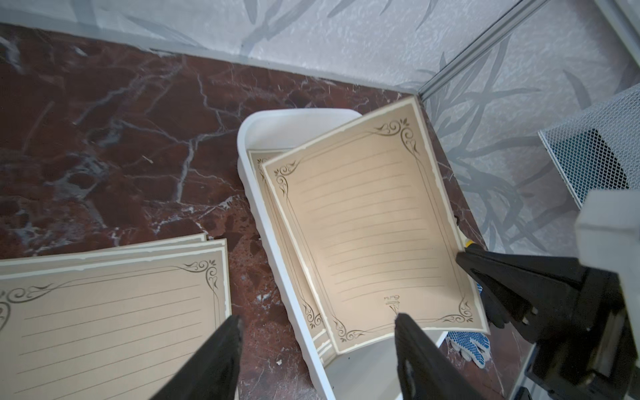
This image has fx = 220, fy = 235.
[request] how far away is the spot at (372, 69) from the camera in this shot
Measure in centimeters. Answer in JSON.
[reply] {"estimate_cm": 57.8}
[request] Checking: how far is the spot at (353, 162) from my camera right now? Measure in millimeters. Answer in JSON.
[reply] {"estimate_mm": 226}
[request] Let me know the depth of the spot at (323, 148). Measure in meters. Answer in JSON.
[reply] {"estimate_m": 0.234}
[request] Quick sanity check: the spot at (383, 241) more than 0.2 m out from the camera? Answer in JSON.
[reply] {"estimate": true}
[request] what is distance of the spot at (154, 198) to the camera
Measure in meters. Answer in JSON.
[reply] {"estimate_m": 0.251}
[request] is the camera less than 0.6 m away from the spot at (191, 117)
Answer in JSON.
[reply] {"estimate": true}
